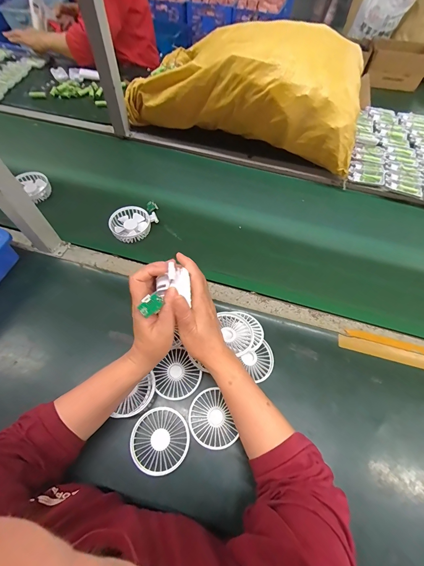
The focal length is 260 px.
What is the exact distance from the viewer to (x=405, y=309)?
596 mm

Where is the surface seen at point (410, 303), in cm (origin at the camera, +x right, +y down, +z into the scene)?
(44.8, 4.7, 59.2)

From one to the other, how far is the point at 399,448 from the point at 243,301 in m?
0.343

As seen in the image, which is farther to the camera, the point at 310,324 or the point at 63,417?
the point at 310,324

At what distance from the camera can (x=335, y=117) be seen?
2.088 feet

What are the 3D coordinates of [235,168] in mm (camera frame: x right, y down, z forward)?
(63, -299, 686)

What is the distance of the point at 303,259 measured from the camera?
27.08 inches

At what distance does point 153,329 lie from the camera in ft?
1.116

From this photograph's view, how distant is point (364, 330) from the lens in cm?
49.9

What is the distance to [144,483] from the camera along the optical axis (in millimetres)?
371

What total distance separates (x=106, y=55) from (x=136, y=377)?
70.2cm

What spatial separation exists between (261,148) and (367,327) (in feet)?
1.948

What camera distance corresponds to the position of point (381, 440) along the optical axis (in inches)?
16.51

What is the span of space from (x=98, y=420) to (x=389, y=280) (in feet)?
2.153

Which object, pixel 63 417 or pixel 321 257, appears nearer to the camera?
pixel 63 417

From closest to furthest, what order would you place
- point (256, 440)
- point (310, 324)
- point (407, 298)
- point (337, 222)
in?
point (256, 440) < point (310, 324) < point (407, 298) < point (337, 222)

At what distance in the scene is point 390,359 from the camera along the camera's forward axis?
18.76 inches

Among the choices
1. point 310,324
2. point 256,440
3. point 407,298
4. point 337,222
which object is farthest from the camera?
point 337,222

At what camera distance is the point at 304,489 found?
11.96 inches

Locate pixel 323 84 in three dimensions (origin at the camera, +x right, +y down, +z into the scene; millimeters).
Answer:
(265, -471, 621)

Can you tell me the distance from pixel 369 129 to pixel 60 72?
43.95 inches

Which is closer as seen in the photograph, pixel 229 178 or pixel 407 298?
pixel 407 298

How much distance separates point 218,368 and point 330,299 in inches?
17.28
